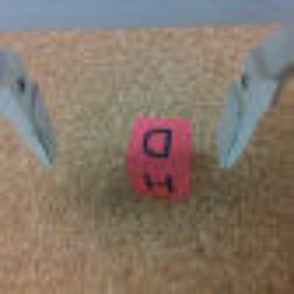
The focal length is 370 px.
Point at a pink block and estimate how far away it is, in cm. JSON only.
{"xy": [159, 159], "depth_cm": 20.7}
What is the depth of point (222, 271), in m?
0.20
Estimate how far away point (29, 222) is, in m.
0.23
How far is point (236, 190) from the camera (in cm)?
22.9
